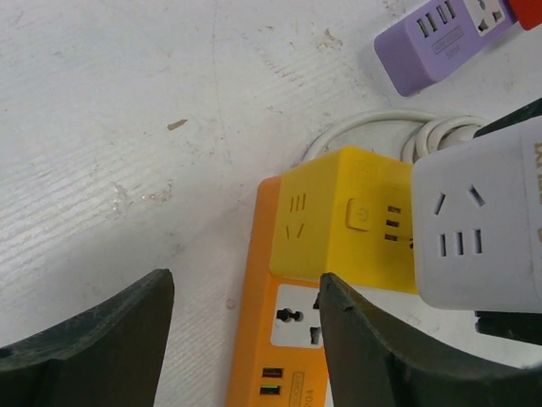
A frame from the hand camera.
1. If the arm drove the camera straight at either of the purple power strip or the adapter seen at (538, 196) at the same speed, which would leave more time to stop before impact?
the purple power strip
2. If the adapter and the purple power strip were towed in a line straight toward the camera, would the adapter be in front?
yes
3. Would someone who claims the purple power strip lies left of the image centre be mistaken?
yes
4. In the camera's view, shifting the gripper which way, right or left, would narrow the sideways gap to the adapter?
right
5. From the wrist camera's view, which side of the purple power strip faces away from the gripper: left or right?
right
